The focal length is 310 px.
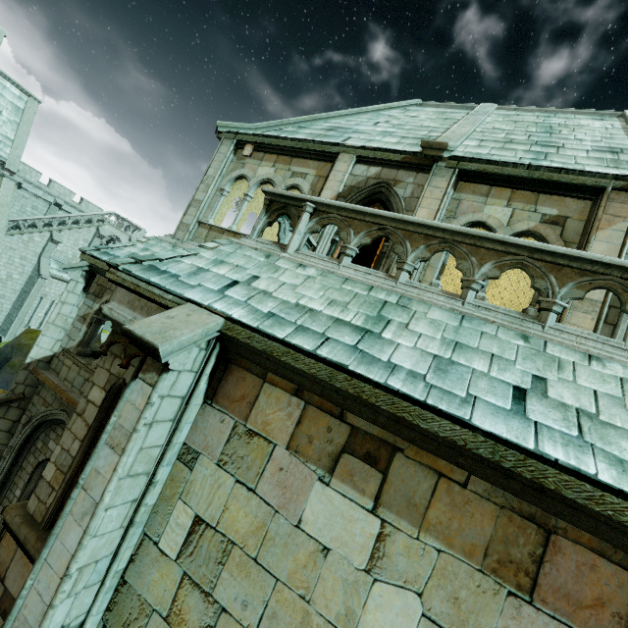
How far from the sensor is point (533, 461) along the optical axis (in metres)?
2.75

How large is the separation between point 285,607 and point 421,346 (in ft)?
10.7

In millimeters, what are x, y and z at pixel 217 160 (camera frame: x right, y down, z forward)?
(-3153, -5009, 10242)

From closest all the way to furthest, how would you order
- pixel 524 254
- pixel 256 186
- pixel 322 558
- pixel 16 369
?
pixel 322 558 < pixel 524 254 < pixel 256 186 < pixel 16 369

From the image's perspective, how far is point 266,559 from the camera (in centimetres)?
360

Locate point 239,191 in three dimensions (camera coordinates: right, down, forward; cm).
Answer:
(-266, -439, 1129)

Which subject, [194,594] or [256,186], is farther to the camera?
[256,186]

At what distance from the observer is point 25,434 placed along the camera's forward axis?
8.75 meters

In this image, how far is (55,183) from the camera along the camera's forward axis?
32.1 metres

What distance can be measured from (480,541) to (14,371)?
2410cm

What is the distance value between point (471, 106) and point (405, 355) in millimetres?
13126

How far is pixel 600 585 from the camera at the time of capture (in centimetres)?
265

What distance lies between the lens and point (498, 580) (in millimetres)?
2873

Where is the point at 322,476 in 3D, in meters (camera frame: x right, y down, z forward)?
(0.10, 1.88, 3.63)

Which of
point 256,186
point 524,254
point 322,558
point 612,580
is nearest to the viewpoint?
point 612,580

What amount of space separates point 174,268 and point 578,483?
571cm

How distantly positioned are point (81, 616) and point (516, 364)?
6.07 meters

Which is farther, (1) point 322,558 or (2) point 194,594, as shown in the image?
(2) point 194,594

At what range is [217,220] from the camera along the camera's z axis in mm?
10094

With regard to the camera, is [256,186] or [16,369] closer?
[256,186]

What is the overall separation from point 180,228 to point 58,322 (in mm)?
4401

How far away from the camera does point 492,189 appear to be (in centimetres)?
712

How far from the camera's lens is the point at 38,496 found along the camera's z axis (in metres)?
5.05
